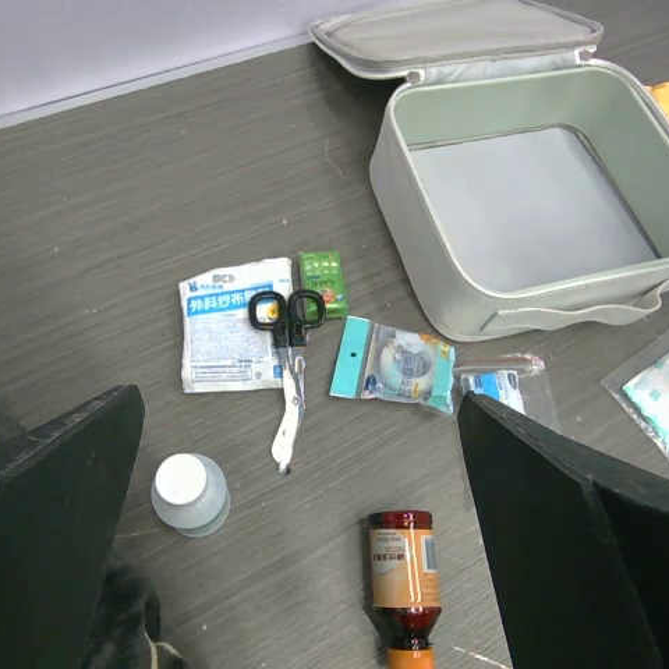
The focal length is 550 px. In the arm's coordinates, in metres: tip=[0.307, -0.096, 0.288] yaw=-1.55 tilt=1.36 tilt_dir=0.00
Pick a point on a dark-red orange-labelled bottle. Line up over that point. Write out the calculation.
Dark-red orange-labelled bottle: at (400, 535)
Spot straight below the gripper: (275, 536)
Error right in the image ≈ 0.081 m
Error up in the image ≈ -0.004 m
Image right, in the arm's axes = (cos(yaw), sin(yaw)) = (cos(-1.55), sin(-1.55)) = (0.021, -1.000)
Image up, in the arm's axes = (-sin(yaw), cos(yaw)) = (1.000, 0.021)
Move = error right * image right + error up * image up = 0.081 * (0.021, -1.000) + (-0.004) * (1.000, 0.021) = (-0.002, -0.081) m
Target = tip + move = (0.307, -0.096) + (-0.002, -0.081) = (0.305, -0.177) m
Distance to move = sqrt((-0.002)^2 + (-0.081)^2) = 0.081 m
Lined up already (within 0.02 m)? 0.081 >= 0.02, so no
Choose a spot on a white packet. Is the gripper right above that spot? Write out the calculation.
White packet: at (227, 356)
Spot straight below the gripper: (275, 536)
Error right in the image ≈ -0.041 m
Error up in the image ≈ 0.132 m
Image right, in the arm's axes = (cos(yaw), sin(yaw)) = (cos(-1.55), sin(-1.55)) = (0.021, -1.000)
Image up, in the arm's axes = (-sin(yaw), cos(yaw)) = (1.000, 0.021)
Move = error right * image right + error up * image up = -0.041 * (0.021, -1.000) + 0.132 * (1.000, 0.021) = (0.131, 0.044) m
Target = tip + move = (0.307, -0.096) + (0.131, 0.044) = (0.438, -0.052) m
Distance to move = sqrt(0.131^2 + 0.044^2) = 0.138 m
Lined up (within 0.02 m)? 0.138 >= 0.02, so no
